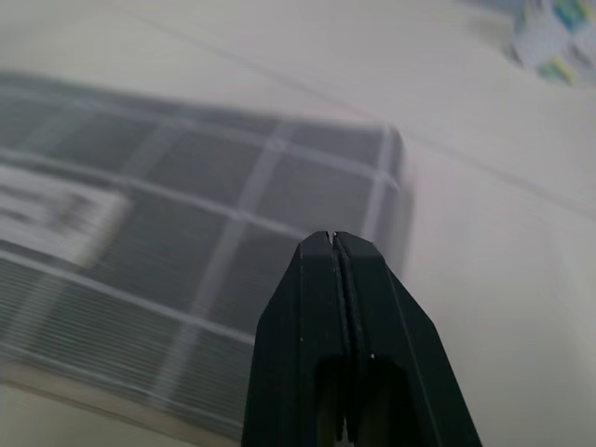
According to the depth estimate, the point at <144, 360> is 100 mm from the camera.
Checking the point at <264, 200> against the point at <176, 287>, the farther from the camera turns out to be the point at <264, 200>.
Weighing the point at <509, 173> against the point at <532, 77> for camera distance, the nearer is the point at <509, 173>.
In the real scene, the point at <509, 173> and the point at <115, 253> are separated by 220 mm, point to point.
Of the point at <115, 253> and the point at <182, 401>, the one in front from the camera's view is the point at <182, 401>.
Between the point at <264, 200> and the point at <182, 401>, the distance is 73 mm.
